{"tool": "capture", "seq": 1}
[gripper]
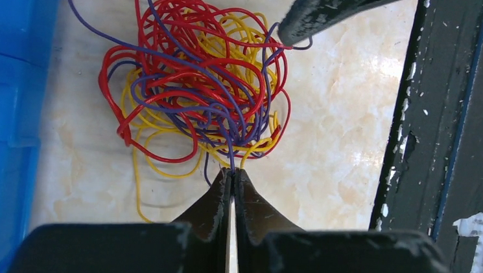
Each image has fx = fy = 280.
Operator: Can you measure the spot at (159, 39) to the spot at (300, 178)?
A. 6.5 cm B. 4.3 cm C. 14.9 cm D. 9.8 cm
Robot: C
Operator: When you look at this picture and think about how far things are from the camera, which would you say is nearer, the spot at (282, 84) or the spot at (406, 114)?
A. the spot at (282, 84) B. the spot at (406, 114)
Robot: A
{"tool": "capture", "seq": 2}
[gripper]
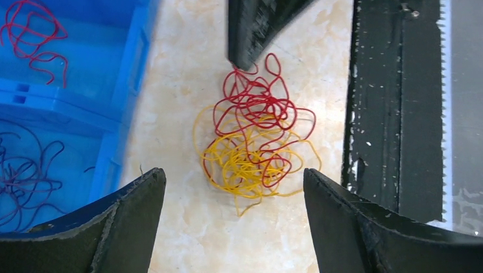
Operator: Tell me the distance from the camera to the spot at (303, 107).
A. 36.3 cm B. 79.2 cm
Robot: A
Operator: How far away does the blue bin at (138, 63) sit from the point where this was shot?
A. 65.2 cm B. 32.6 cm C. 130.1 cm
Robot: B
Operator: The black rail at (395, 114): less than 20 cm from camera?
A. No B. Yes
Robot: A
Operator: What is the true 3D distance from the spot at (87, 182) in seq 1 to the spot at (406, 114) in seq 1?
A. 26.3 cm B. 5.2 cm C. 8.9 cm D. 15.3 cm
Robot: A
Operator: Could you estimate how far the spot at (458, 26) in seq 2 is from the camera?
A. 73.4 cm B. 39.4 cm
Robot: B
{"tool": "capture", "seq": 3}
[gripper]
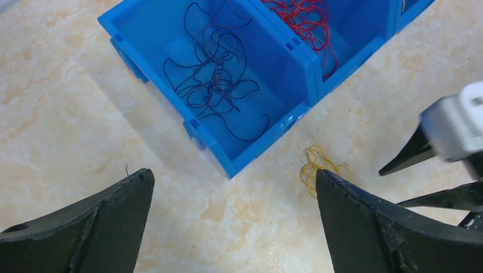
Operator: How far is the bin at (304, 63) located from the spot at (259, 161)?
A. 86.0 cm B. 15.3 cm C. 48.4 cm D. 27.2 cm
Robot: B
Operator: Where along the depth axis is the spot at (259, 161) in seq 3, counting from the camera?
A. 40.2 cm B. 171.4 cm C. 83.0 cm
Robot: A
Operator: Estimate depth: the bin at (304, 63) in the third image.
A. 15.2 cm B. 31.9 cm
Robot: B
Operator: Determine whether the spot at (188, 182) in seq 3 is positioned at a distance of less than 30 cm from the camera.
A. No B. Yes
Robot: A
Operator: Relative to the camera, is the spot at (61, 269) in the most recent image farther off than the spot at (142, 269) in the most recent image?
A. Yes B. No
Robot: B
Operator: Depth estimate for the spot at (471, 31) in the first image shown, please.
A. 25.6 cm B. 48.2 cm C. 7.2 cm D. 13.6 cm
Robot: A
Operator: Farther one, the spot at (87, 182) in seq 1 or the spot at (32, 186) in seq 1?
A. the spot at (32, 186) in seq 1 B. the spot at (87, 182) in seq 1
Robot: B
